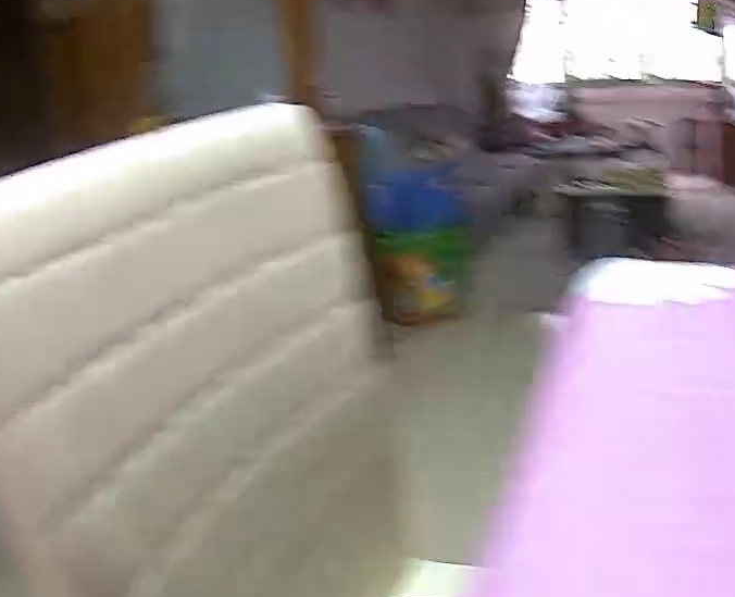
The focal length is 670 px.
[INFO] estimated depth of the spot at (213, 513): 16.9 in
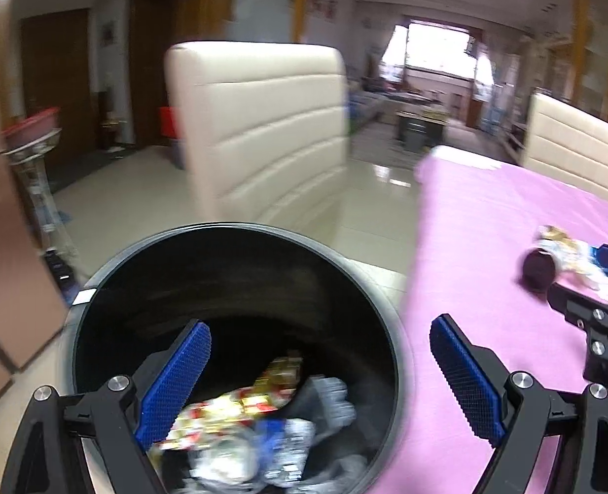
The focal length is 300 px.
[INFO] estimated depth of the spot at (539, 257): 8.3 in
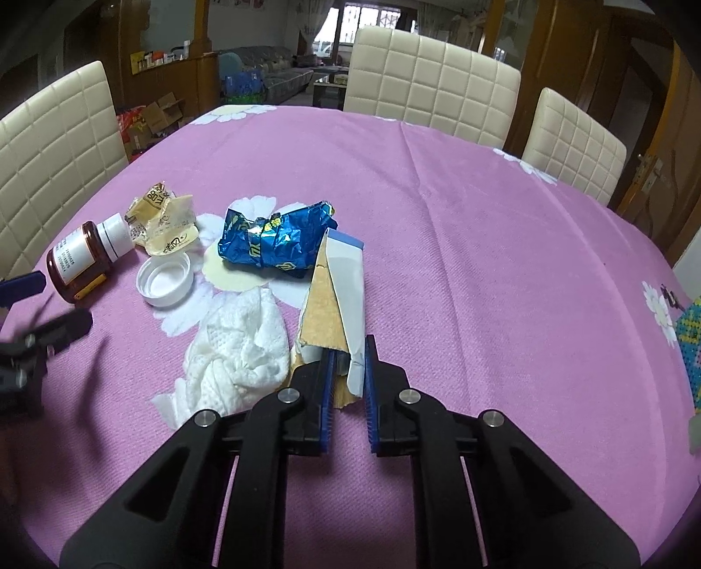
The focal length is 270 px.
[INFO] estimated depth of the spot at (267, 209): 8.0 in
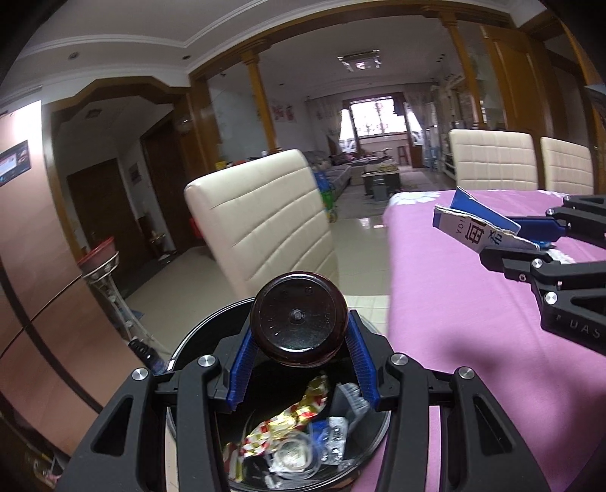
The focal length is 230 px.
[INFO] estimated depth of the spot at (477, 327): 7.3 in
